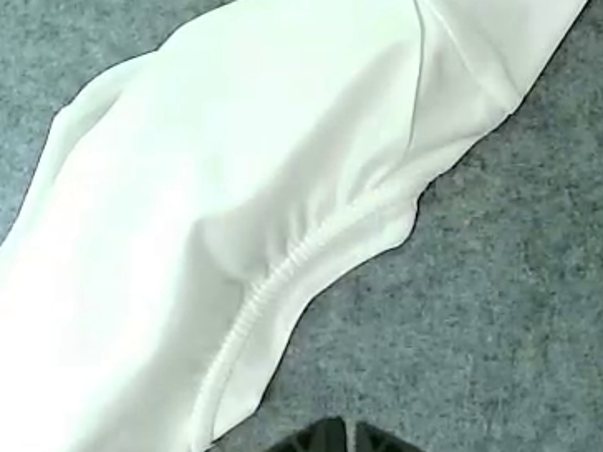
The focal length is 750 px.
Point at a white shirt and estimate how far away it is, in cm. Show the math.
Location: (226, 250)
Opposite edges: (77, 96), (312, 298)
Size in the image = √((312 - 77)² + (298 - 96)²) = 310 px
Real size ≈ 11.9 cm
Distance from the camera = focal length · real size / size in the image = 750 · 11.9 / 310 = 28.8 cm
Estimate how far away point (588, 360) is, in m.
0.29
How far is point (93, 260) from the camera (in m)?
0.27
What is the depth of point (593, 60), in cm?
30.0
